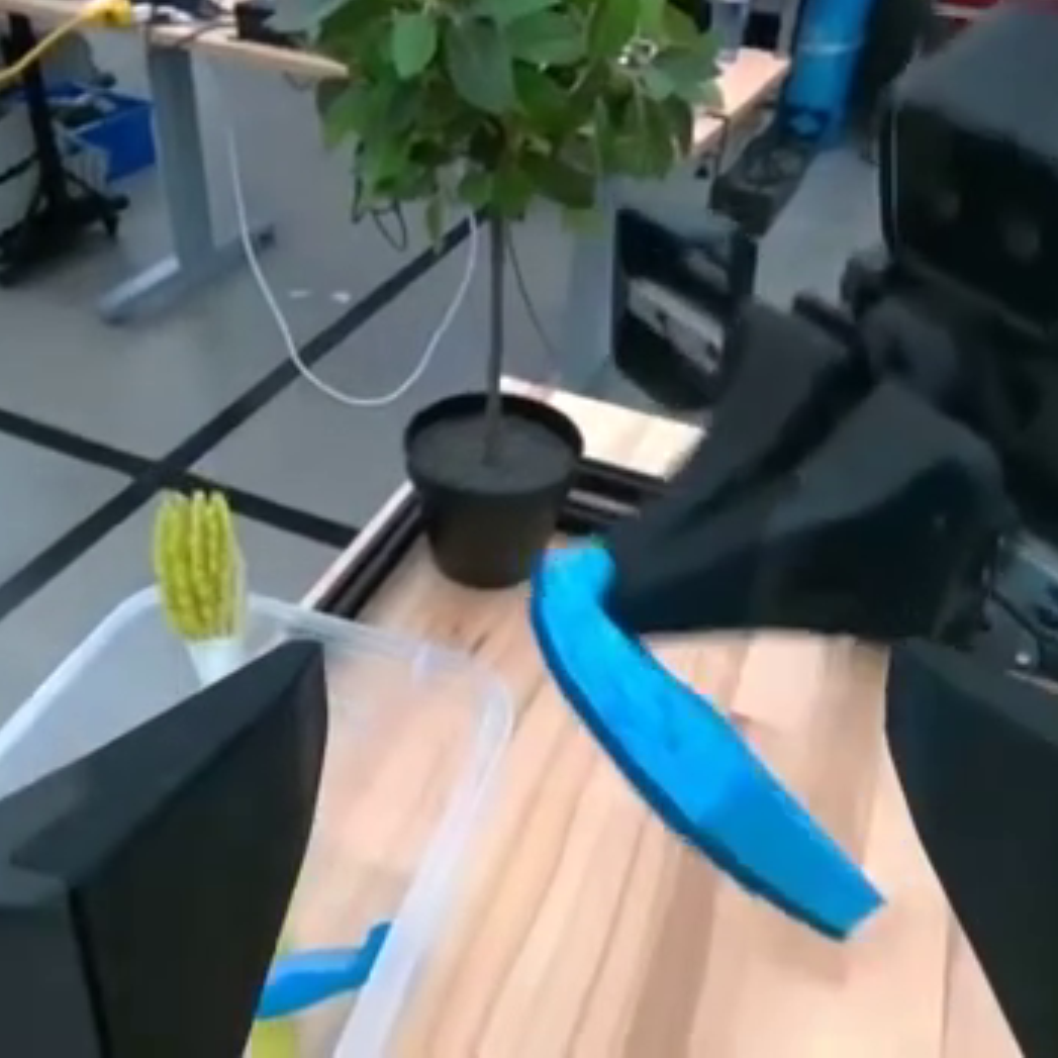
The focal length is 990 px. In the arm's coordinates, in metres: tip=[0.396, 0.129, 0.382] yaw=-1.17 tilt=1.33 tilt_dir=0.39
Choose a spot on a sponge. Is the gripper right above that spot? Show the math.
Sponge: at (701, 753)
Spot straight below the gripper: below the image
Error right in the image ≈ 0.019 m
Error up in the image ≈ 0.027 m
Image right, in the arm's axes = (cos(yaw), sin(yaw)) = (cos(-1.17), sin(-1.17)) = (0.390, -0.921)
Image up, in the arm's axes = (-sin(yaw), cos(yaw)) = (0.921, 0.390)
Move = error right × image right + error up × image up = 0.019 × (0.390, -0.921) + 0.027 × (0.921, 0.390) = (0.032, -0.007) m
New position = tip + move = (0.396, 0.129) + (0.032, -0.007) = (0.428, 0.122) m
Distance to move = √(0.032² + (-0.007)²) = 0.033 m
Lined up (within 0.02 m)? 0.033 ≥ 0.02, so no
